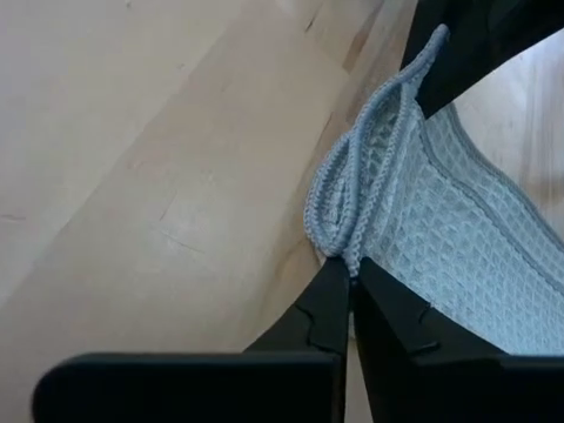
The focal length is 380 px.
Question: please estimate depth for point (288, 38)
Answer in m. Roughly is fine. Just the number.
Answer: 0.13

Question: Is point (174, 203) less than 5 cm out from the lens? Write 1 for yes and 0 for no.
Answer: 0

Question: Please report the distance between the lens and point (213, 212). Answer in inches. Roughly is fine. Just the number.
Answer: 4

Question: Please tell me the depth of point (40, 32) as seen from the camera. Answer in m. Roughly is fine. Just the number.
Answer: 0.09

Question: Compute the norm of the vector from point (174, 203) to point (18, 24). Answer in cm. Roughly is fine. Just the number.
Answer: 5

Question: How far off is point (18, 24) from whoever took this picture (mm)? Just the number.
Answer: 86

